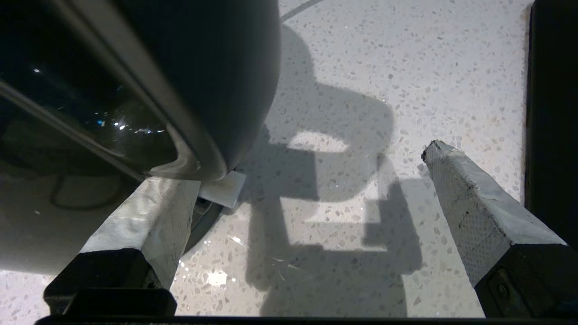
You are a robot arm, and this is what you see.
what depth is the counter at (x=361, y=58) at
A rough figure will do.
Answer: It's about 0.22 meters away.
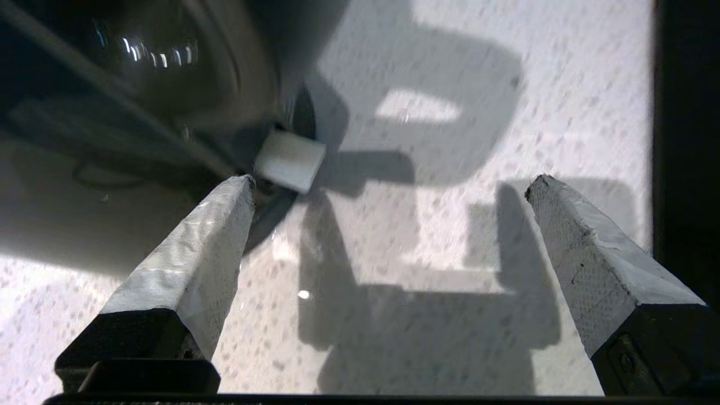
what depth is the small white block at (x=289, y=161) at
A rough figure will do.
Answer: It's about 0.14 meters away.
